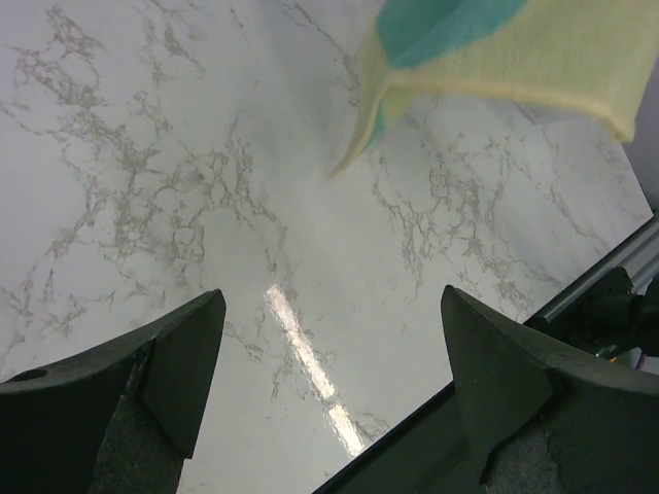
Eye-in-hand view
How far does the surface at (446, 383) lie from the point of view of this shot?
17.2 in
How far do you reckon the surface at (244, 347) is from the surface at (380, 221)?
7.5 in
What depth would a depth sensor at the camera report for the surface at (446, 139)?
19.3 in
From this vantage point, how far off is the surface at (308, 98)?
16.7 in
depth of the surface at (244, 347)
14.1 in
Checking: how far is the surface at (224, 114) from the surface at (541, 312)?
17.3 in
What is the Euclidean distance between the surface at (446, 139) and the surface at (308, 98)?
7.0 in
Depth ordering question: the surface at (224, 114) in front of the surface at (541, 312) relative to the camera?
yes
